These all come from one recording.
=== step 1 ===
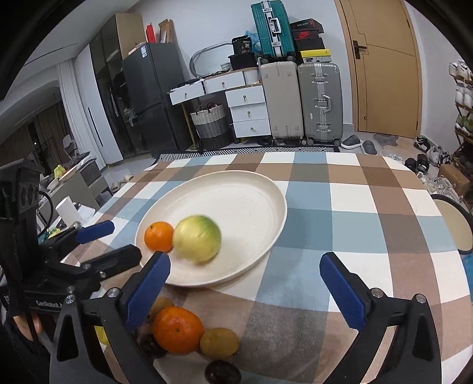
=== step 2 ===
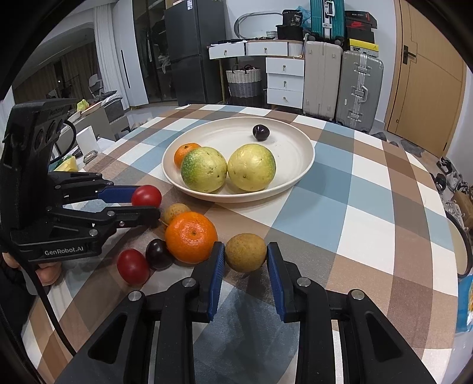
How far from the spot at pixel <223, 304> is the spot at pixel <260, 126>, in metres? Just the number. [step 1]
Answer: 2.090
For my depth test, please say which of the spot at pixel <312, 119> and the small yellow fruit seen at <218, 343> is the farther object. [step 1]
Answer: spot at pixel <312, 119>
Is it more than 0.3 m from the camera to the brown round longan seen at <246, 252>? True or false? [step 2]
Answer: false
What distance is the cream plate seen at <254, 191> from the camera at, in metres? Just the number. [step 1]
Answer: 0.287
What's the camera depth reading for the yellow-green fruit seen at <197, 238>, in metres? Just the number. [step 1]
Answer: 0.180
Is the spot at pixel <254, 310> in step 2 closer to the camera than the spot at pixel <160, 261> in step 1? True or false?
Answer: false
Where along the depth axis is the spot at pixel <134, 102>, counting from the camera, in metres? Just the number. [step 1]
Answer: 2.237
